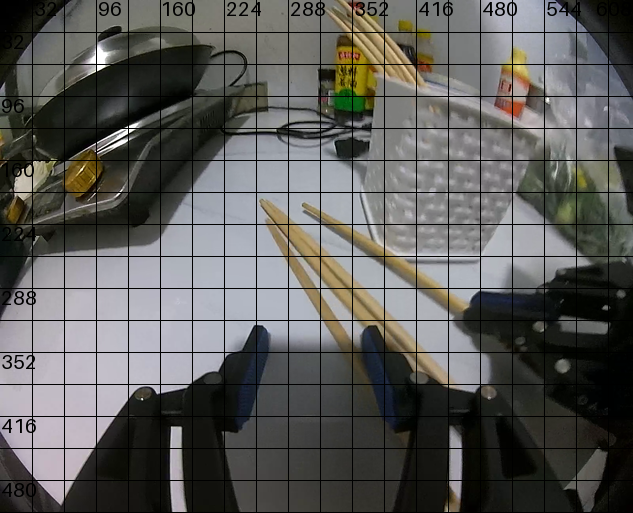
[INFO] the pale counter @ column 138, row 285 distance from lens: 15.2 centimeters
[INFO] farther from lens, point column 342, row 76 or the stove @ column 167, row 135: point column 342, row 76
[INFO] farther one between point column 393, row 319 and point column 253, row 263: point column 253, row 263
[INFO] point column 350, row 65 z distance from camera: 31.4 centimeters
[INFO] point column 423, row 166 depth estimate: 11.0 centimeters
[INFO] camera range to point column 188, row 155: 28.0 centimeters
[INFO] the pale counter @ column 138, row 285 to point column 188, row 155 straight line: 21.6 centimeters
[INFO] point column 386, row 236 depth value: 16.1 centimeters
